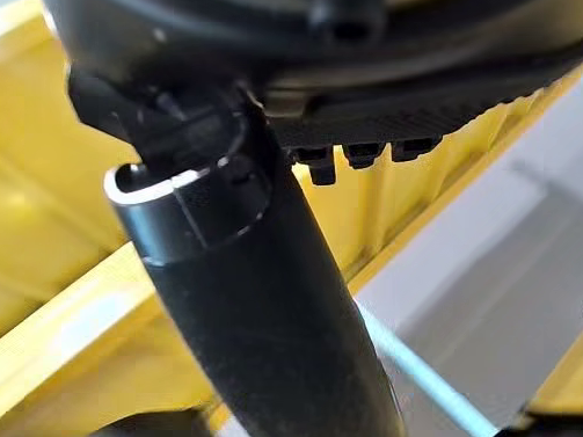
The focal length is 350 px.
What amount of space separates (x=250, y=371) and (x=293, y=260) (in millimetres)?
24

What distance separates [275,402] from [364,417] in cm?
2.2

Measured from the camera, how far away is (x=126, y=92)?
63mm

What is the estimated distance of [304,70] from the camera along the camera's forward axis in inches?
2.23

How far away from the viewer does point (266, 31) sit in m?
0.053

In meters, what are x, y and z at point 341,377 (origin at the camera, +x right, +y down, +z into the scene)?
(0.010, 0.033, 0.072)

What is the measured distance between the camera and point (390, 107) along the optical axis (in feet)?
0.215

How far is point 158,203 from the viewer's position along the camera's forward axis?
60mm

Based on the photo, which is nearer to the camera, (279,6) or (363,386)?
(279,6)

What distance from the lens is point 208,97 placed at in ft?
0.199

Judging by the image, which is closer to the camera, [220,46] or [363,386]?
[220,46]

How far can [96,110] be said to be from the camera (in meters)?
0.064

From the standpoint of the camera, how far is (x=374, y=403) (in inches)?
3.05

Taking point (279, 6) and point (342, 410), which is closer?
point (279, 6)

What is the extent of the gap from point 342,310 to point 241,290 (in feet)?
0.072

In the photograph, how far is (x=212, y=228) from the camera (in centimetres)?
6.0

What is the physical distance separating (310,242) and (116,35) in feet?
0.146

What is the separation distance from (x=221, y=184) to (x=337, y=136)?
0.096ft

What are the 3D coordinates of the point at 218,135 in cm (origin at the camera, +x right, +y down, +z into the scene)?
(-1.2, -1.4, 6.0)

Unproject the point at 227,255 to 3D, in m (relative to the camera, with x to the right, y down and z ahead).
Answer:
(-0.011, 0.006, 0.061)

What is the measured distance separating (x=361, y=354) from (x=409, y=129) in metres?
0.049
